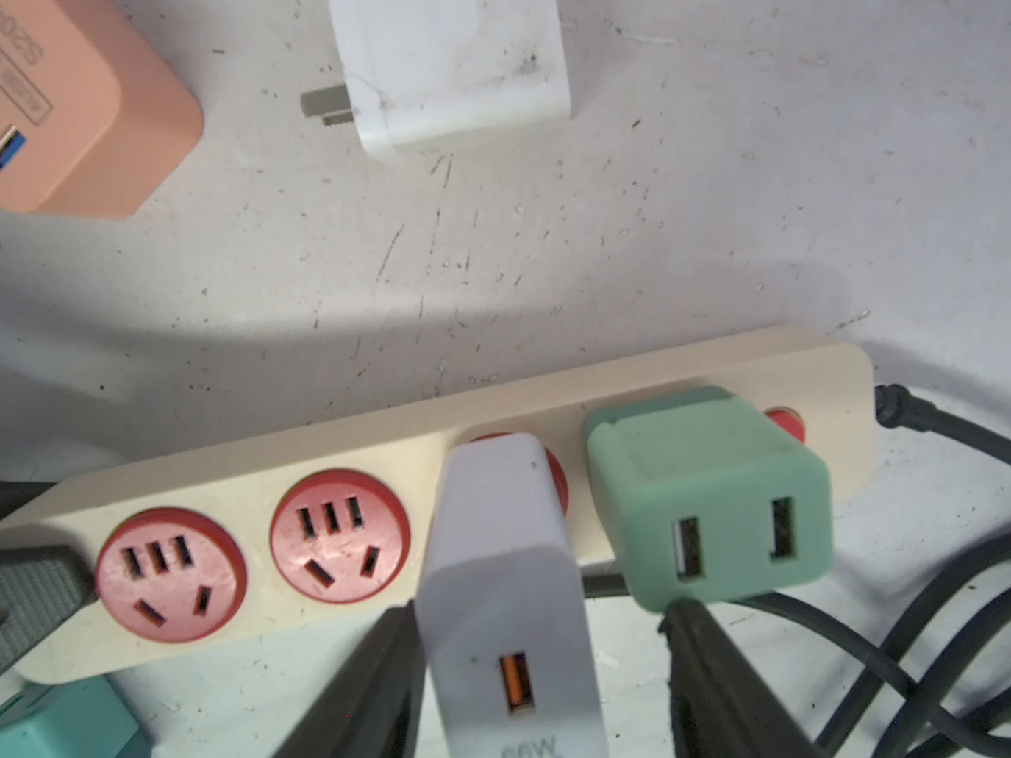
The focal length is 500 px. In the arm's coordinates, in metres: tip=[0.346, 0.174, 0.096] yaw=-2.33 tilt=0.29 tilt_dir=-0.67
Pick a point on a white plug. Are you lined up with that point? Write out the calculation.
White plug: at (511, 529)
Going straight down, the gripper lands at: (540, 632)
Gap right in the image ≈ -0.006 m
Gap up in the image ≈ 0.021 m
Image right, in the arm's axes = (cos(yaw), sin(yaw)) = (cos(-2.33), sin(-2.33)) = (-0.688, -0.725)
Image up, in the arm's axes = (-sin(yaw), cos(yaw)) = (0.725, -0.688)
Move = gap right × image right + gap up × image up = -0.006 × (-0.688, -0.725) + 0.021 × (0.725, -0.688) = (0.019, -0.010) m
New position = tip + move = (0.346, 0.174) + (0.019, -0.010) = (0.365, 0.164) m
Distance to move = √(0.019² + (-0.010)²) = 0.021 m
Lined up (within 0.02 m)? 0.021 ≥ 0.02, so no
